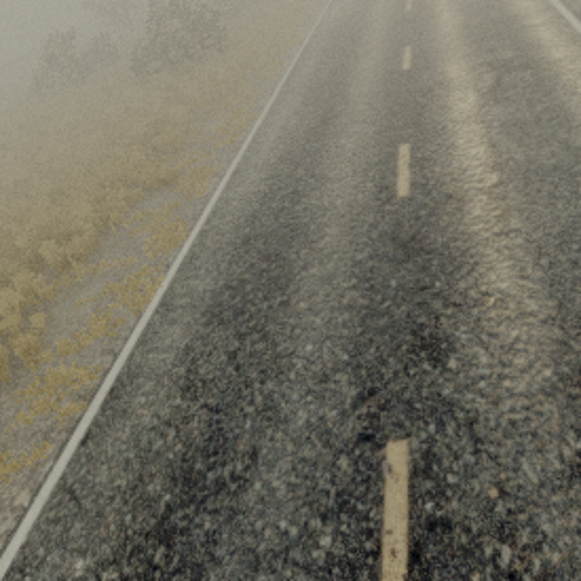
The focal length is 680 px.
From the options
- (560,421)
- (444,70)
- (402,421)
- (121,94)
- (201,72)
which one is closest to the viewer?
(560,421)

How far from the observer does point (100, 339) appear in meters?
9.78

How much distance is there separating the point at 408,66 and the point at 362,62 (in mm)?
2238

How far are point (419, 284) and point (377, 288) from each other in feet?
1.60

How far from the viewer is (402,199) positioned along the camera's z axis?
409 inches

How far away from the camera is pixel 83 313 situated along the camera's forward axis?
421 inches

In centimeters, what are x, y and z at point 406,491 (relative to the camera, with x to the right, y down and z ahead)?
(87, 158, 568)

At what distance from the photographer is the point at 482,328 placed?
7.26 m

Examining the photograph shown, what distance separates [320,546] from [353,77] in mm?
14325

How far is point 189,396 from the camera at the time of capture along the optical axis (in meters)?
7.59

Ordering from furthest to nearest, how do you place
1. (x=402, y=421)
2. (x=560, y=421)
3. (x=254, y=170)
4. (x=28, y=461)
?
(x=254, y=170)
(x=28, y=461)
(x=402, y=421)
(x=560, y=421)

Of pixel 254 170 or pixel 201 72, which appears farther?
pixel 201 72

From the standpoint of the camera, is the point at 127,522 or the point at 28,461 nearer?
the point at 127,522

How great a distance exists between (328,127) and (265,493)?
33.0 ft

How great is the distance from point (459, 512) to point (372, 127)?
31.5 feet

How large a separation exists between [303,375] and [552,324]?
2450 mm

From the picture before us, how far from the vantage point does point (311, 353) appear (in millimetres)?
7626

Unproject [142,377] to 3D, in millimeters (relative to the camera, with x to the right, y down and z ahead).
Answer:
(-1866, 1066, 8243)

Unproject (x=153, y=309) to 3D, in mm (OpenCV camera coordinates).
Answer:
(-2063, 270, 9795)

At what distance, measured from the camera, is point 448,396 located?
21.4 feet

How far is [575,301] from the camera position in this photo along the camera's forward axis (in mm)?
7314

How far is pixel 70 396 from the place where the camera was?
864 centimetres

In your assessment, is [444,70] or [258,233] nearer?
[258,233]
